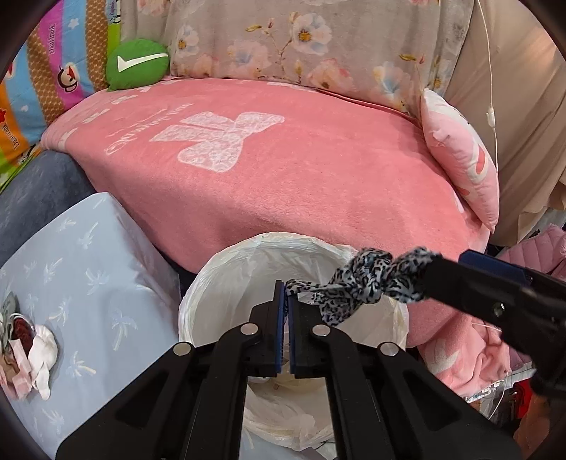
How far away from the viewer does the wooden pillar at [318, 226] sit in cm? Wooden pillar not found.
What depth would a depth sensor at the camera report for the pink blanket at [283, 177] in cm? 32.4
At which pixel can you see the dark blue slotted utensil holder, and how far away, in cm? Dark blue slotted utensil holder not found.
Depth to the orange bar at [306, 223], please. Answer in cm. Not in the image.
